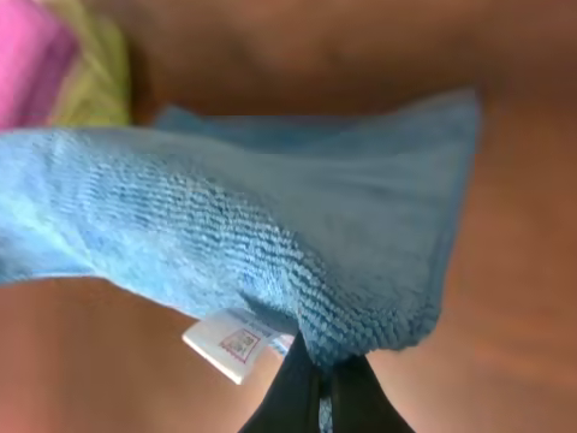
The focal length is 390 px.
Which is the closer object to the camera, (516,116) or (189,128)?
(516,116)

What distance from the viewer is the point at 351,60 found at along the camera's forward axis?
1.032ft

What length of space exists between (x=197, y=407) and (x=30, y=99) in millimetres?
330

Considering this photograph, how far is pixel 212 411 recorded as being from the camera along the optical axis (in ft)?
1.127

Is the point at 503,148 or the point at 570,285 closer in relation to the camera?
the point at 570,285

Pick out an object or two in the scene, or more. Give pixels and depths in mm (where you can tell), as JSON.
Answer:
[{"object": "yellow-green cloth", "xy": [99, 72], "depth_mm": 394}, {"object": "white label", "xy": [225, 347]}]

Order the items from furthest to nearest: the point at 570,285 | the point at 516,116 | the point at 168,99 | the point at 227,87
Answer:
1. the point at 168,99
2. the point at 227,87
3. the point at 516,116
4. the point at 570,285

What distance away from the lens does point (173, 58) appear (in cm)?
40.1

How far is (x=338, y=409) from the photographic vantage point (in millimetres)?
61

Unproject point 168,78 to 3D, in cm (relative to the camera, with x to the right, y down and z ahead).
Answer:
(-12.0, -13.9, 40.1)

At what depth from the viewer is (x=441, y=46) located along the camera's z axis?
0.283 meters

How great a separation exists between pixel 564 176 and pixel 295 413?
10.23 inches

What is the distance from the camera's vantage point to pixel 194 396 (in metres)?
0.353

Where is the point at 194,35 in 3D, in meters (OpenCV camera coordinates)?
(-0.093, -0.180, 0.392)

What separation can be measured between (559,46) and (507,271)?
0.156m

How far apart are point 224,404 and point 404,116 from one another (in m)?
0.282

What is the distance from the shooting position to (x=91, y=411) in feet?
1.333

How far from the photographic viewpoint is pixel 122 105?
0.409m
